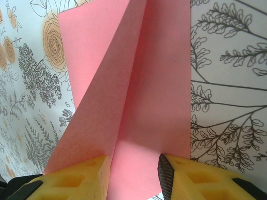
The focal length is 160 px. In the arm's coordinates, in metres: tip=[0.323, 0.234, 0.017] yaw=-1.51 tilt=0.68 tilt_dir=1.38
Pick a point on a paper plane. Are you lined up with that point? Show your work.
Paper plane: at (141, 92)
Going straight down, the gripper lands at: (144, 155)
Error right in the picture ≈ -0.001 m
Error up in the picture ≈ 0.040 m
Picture right, in the arm's axes = (cos(yaw), sin(yaw)) = (cos(-1.51), sin(-1.51)) = (0.061, -0.998)
Picture up, in the arm's axes = (-sin(yaw), cos(yaw)) = (0.998, 0.061)
Move = error right × picture right + error up × picture up = -0.001 × (0.061, -0.998) + 0.040 × (0.998, 0.061) = (0.040, 0.003) m
Goal = tip + move = (0.323, 0.234) + (0.040, 0.003) = (0.363, 0.237) m
Length of the move = √(0.040² + 0.003²) = 0.040 m
Lined up (within 0.02 m)? 0.040 ≥ 0.02, so no
